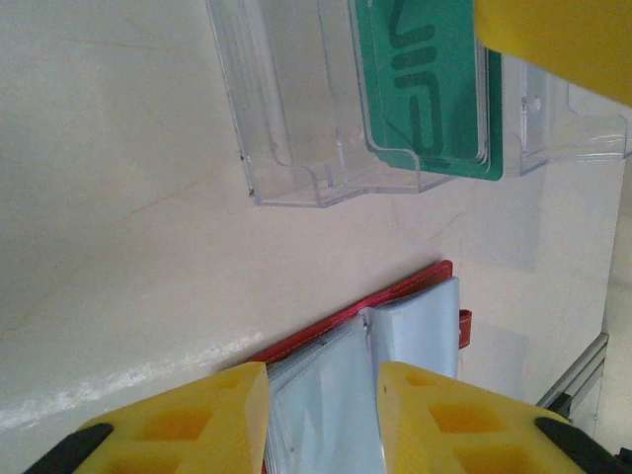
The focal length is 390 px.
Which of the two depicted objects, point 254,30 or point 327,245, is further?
point 327,245

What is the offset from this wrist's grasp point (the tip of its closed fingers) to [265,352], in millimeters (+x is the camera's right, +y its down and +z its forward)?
(-23, 12, 65)

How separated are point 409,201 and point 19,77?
17.2cm

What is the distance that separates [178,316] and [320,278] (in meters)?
0.07

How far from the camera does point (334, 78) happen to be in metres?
0.16

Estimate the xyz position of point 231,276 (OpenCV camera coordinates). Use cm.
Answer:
(-3.2, 1.5, 14.5)

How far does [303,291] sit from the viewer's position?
0.17 metres

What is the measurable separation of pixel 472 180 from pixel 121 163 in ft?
0.70

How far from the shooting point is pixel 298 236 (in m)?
0.16

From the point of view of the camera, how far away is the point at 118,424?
6.3cm

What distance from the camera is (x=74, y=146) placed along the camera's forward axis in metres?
0.11

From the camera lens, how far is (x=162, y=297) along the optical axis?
128mm

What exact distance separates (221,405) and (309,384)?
0.10 m

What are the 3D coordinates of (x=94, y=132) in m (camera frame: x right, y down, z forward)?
(-0.063, -0.029, 0.108)

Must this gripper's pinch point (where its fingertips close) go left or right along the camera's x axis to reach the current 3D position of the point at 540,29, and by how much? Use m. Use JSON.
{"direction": "right", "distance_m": 0.033}

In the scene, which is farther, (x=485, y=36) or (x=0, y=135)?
(x=0, y=135)

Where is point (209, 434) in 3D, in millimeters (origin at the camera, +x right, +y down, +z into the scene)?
(-17, 31, 61)

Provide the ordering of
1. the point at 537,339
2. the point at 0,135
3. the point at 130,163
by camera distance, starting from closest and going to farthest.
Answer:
the point at 0,135 → the point at 130,163 → the point at 537,339

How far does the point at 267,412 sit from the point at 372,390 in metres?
0.11

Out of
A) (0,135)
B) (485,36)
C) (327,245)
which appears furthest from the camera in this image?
(327,245)

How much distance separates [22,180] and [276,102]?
8.5 cm

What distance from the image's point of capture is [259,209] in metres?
0.15

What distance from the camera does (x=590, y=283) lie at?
501 millimetres

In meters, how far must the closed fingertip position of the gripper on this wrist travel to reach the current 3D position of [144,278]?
0.07

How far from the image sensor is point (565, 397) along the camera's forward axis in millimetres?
485

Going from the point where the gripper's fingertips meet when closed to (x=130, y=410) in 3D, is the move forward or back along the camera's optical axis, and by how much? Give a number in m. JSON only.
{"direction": "back", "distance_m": 0.025}

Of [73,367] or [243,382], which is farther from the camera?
[73,367]
